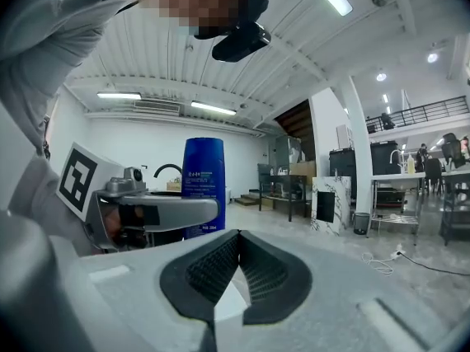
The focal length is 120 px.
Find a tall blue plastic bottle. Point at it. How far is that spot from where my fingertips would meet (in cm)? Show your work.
Where the fingertips would meet: at (233, 228), depth: about 10.7 cm
Tall blue plastic bottle: at (204, 162), depth: about 14.1 cm
Forward = object depth - fingertip depth = 14.1 - 10.7 = 3.4 cm
Right of the fingertips: about -3.6 cm
Down from the fingertips: about -6.1 cm
Straight-line distance = sqrt(forward^2 + right^2 + down^2) = sqrt(3.4^2 + (-3.6)^2 + (-6.1)^2) = 7.9 cm
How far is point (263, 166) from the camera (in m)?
4.688
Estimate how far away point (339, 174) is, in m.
1.924
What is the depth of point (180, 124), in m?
3.697
